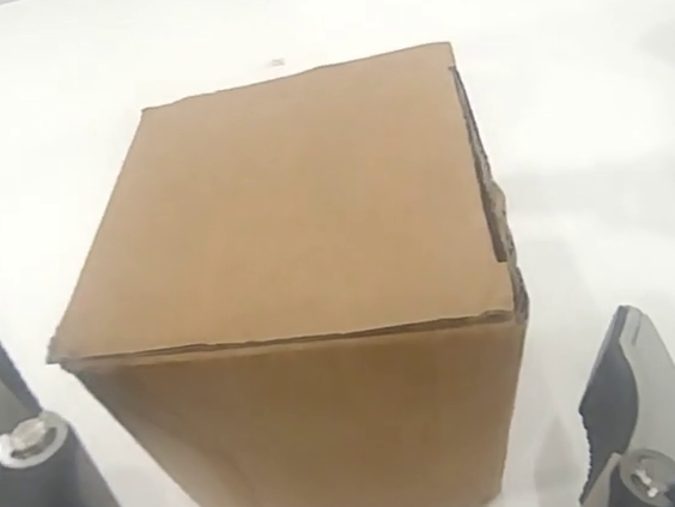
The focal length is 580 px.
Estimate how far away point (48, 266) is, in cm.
24.0
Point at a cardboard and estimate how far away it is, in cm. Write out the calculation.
Position in the image: (298, 306)
Edges: (54, 361), (515, 262)
Size in pixels = sqrt((515 - 54)^2 + (361 - 262)^2) = 472 px
True size: about 8.4 cm
Distance from the camera = focal length * true size / size in pixels = 580 * 8.4 / 472 = 10.3 cm
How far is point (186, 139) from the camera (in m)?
0.14
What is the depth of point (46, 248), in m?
0.25
